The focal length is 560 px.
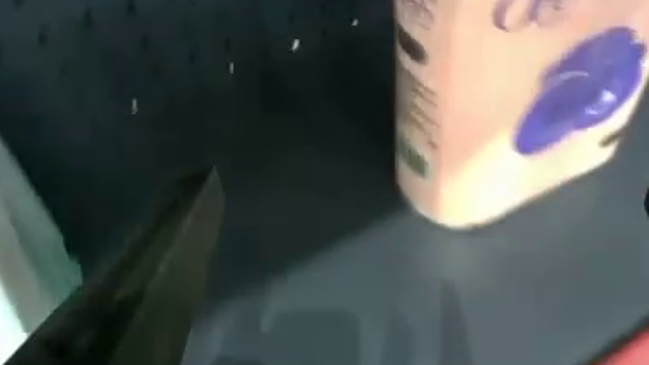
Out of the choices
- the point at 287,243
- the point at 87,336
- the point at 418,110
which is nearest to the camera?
the point at 87,336

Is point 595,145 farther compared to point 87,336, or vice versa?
point 595,145

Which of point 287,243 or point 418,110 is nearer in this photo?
point 418,110

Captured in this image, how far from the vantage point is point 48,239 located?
1.017 feet

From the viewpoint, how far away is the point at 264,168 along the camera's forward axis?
388 mm

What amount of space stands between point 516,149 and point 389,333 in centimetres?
12.4

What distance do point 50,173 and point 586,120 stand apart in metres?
0.348

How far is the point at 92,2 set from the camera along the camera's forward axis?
1.139 feet

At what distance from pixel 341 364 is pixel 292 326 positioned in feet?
0.119

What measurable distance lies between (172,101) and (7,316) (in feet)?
0.710

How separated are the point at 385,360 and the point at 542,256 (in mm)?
116

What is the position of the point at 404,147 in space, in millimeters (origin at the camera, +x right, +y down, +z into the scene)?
(46, -19, 315)

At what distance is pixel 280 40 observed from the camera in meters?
0.424

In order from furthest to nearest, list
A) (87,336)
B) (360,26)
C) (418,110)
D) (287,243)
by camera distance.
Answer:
1. (360,26)
2. (287,243)
3. (418,110)
4. (87,336)

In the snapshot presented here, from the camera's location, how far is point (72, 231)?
1.216 feet

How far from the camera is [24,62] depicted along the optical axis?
355 mm

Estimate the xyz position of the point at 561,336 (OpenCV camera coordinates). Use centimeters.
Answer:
(13.2, 8.6, 29.2)

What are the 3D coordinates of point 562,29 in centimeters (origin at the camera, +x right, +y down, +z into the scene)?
(10.6, -6.8, 23.8)

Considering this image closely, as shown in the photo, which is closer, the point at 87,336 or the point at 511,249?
the point at 87,336

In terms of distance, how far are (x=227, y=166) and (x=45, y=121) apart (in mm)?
117

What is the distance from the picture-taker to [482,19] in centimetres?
22.2

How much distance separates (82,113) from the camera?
39.7 cm

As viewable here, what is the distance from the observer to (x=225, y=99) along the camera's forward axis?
428 millimetres
